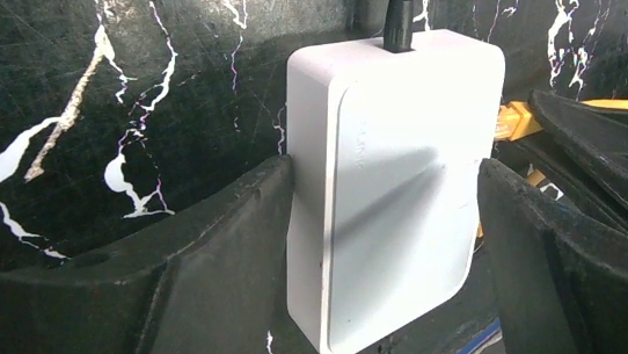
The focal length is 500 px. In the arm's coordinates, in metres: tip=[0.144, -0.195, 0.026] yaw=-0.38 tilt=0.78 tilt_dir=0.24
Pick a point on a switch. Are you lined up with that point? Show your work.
Switch: at (394, 183)
Spot straight below the gripper: (381, 166)
Gap right in the image ≈ 0.002 m
Gap up in the image ≈ -0.005 m
Image right, in the arm's axes = (cos(yaw), sin(yaw)) = (cos(-0.38), sin(-0.38)) = (0.929, -0.371)
Image up, in the arm's axes = (-sin(yaw), cos(yaw)) = (0.371, 0.929)
Move = gap right × image right + gap up × image up = 0.002 × (0.929, -0.371) + (-0.005) × (0.371, 0.929) = (0.000, -0.005) m
New position = tip + move = (0.144, -0.195) + (0.000, -0.005) = (0.144, -0.200) m
Distance to move = √(0.000² + (-0.005)²) = 0.005 m
Lined up (within 0.02 m)? 0.005 < 0.02, so yes
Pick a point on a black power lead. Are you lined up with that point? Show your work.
Black power lead: at (401, 9)
Spot straight below the gripper: (381, 166)
Gap right in the image ≈ 0.010 m
Gap up in the image ≈ 0.045 m
Image right, in the arm's axes = (cos(yaw), sin(yaw)) = (cos(-0.38), sin(-0.38)) = (0.929, -0.371)
Image up, in the arm's axes = (-sin(yaw), cos(yaw)) = (0.371, 0.929)
Move = gap right × image right + gap up × image up = 0.010 × (0.929, -0.371) + 0.045 × (0.371, 0.929) = (0.026, 0.038) m
New position = tip + move = (0.144, -0.195) + (0.026, 0.038) = (0.170, -0.157) m
Distance to move = √(0.026² + 0.038²) = 0.046 m
Lined up (within 0.02 m)? 0.046 ≥ 0.02, so no
